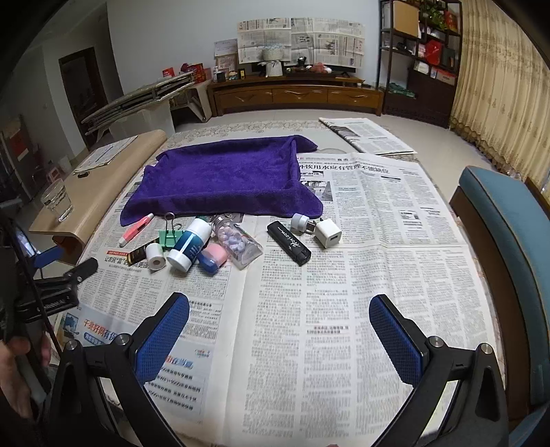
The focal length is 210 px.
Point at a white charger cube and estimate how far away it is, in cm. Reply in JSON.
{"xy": [329, 235], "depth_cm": 27.6}
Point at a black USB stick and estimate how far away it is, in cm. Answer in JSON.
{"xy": [287, 241], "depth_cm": 29.0}
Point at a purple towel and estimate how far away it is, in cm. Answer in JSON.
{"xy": [251, 176], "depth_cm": 40.6}
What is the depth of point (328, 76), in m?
1.61
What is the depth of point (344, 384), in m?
0.17
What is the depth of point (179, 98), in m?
1.73
